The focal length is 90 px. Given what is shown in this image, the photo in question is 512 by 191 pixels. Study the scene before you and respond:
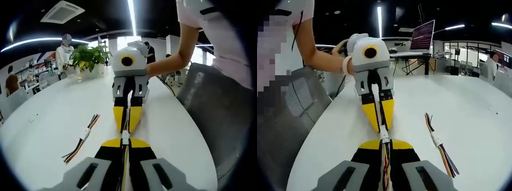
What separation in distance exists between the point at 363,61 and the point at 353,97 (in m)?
0.20

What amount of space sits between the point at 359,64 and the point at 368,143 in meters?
0.15

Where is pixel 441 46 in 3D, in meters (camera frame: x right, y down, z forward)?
(3.568, -3.143, 4.476)

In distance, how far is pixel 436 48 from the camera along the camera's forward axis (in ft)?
15.12

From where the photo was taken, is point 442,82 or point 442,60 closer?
point 442,82

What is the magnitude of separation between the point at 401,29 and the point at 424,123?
211.41 inches

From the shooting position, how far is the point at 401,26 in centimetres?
378.3

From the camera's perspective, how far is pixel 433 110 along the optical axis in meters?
0.23

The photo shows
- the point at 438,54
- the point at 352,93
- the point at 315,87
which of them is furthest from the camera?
the point at 438,54

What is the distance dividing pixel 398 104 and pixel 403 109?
0.087 feet

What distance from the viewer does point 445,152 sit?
0.11 metres

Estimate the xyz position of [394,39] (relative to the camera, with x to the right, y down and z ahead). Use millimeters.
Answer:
(637, -3559, 5151)

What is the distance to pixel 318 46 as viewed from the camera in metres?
3.53

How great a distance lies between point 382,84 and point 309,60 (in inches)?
11.76

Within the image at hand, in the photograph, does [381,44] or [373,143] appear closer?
[373,143]

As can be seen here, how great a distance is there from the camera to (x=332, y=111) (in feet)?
0.83

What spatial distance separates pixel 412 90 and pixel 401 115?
171 millimetres

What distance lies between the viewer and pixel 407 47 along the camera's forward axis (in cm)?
519.3

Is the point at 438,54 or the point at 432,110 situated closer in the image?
the point at 432,110

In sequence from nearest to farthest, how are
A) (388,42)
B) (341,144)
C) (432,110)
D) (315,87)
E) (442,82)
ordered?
(341,144), (432,110), (315,87), (442,82), (388,42)

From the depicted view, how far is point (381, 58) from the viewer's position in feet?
0.57

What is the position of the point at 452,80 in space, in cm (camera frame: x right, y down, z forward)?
(44.0, -10.3, 48.3)

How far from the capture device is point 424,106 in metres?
0.25
